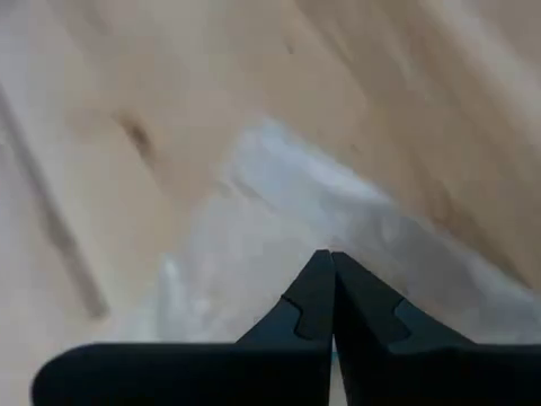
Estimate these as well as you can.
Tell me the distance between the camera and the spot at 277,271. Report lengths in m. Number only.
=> 0.128
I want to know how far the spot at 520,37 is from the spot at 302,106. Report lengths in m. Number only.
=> 0.073
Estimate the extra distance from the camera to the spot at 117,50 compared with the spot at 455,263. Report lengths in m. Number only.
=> 0.058
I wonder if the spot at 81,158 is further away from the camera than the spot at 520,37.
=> Yes
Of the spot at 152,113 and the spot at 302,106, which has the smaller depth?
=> spot at 302,106
